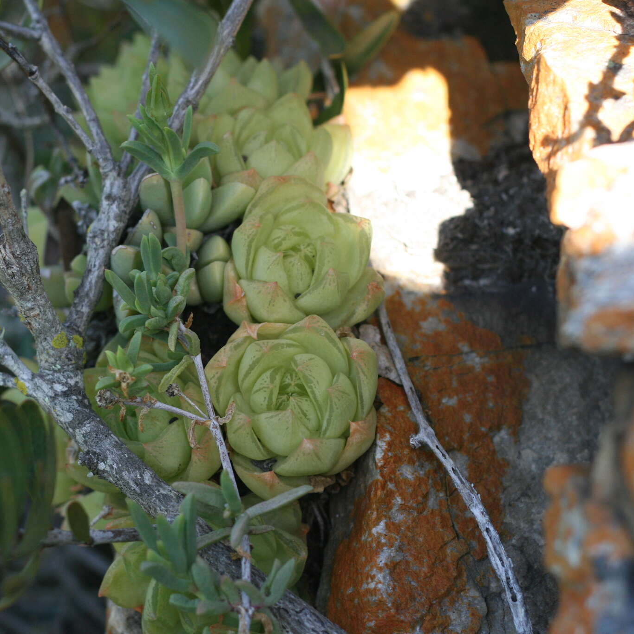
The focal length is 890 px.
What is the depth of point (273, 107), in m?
0.45
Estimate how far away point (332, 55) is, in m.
0.50
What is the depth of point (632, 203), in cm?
28.0
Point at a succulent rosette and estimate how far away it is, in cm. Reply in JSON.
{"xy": [137, 552], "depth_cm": 36.7}
